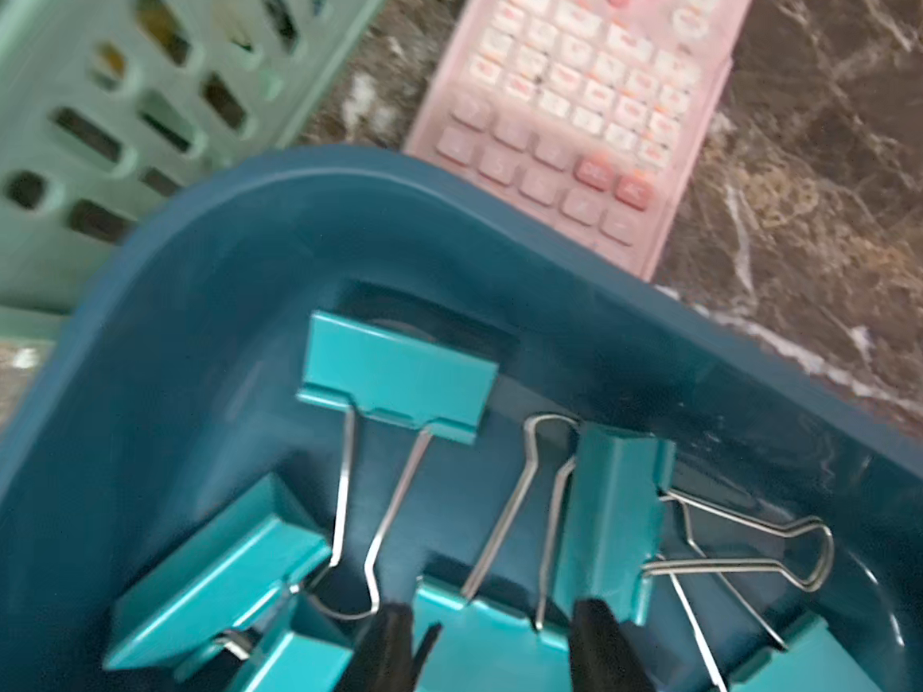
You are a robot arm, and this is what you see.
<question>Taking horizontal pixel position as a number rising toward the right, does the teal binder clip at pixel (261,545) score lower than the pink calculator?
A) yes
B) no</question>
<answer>A)</answer>
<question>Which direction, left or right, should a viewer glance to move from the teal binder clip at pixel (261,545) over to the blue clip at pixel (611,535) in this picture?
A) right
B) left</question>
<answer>A)</answer>
